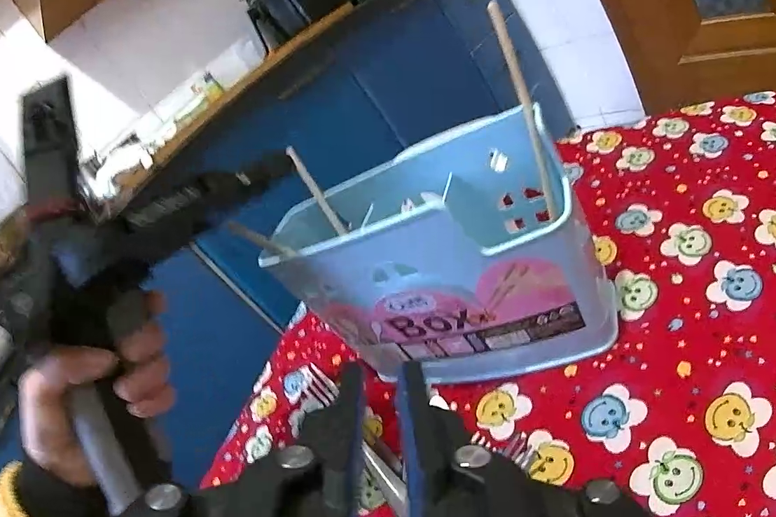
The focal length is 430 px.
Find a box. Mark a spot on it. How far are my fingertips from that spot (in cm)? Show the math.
Where the fingertips would meet: pixel (378, 384), depth ≈ 12.9 cm
Box: pixel (445, 284), depth ≈ 22.5 cm
Ahead = object depth - fingertip depth = 22.5 - 12.9 = 9.6 cm
Right of the fingertips ≈ 3.6 cm
Down from the fingertips ≈ -2.7 cm
Distance = √(ahead² + right² + down²) = √(9.6² + 3.6² + (-2.7)²) = 10.6 cm
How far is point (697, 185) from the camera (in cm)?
26.6
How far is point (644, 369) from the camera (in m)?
0.208
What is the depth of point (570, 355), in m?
0.246
